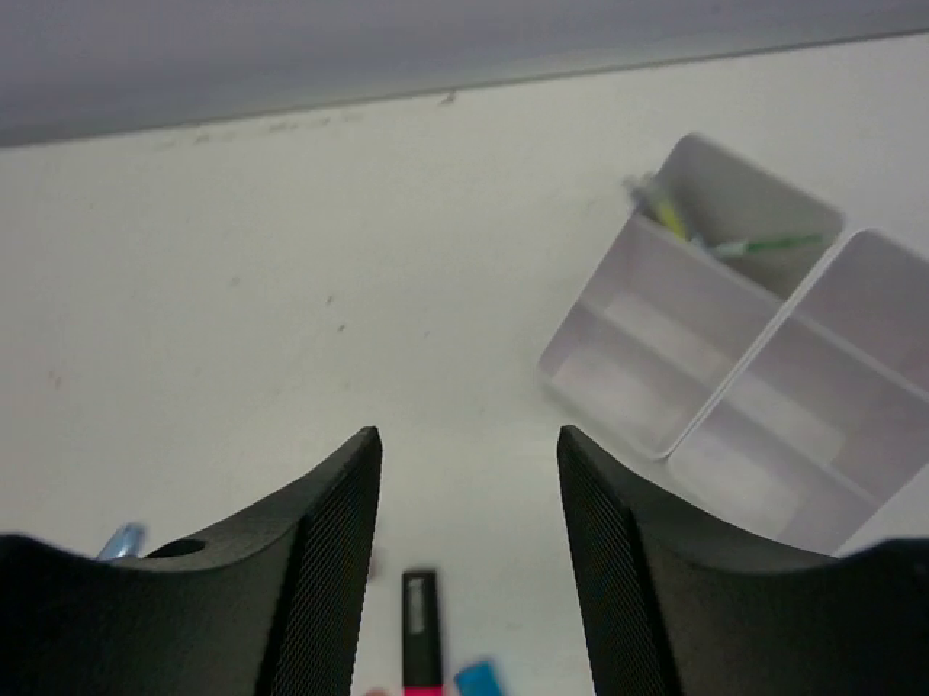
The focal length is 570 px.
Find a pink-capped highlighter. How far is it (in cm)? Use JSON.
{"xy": [427, 659], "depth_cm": 37.3}
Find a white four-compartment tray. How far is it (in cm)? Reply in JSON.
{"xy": [770, 373], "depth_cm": 31.1}
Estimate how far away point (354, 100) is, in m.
0.507
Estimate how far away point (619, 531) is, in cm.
8.7
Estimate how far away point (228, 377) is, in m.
0.462
